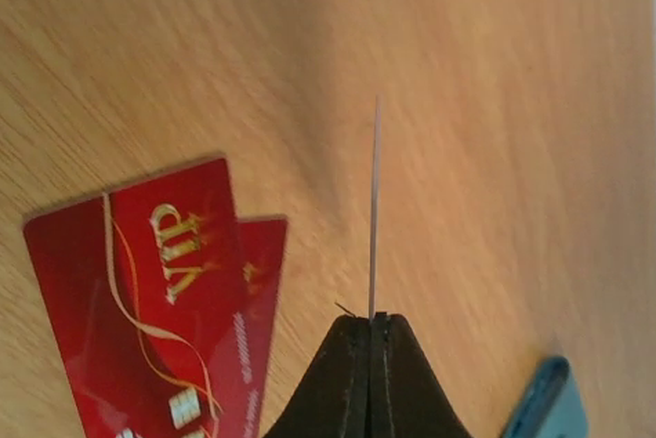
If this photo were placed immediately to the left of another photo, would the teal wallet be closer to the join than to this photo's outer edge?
yes
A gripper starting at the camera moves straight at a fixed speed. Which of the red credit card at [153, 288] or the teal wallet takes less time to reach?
the red credit card
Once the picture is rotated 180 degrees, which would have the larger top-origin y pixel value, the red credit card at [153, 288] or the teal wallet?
the red credit card
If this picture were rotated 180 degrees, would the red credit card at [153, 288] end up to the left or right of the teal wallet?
right
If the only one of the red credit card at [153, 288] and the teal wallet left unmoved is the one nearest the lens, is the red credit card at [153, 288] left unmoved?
yes
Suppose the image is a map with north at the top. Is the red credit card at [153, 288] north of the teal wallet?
yes
